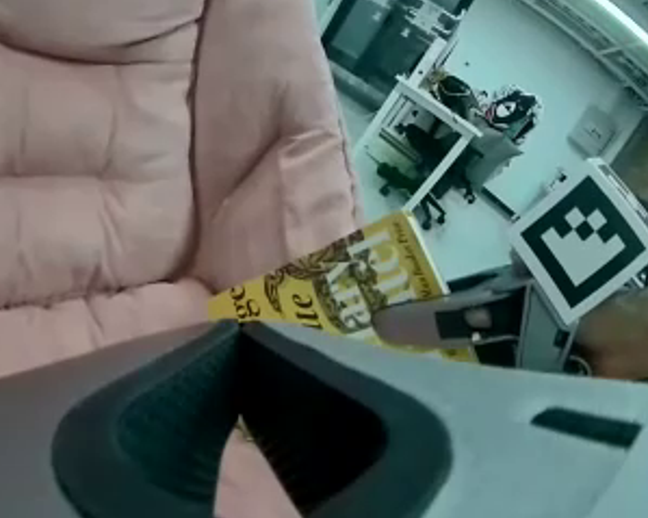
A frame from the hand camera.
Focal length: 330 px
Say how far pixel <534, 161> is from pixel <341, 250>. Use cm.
540.4 cm
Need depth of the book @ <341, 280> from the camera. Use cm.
29.7 cm
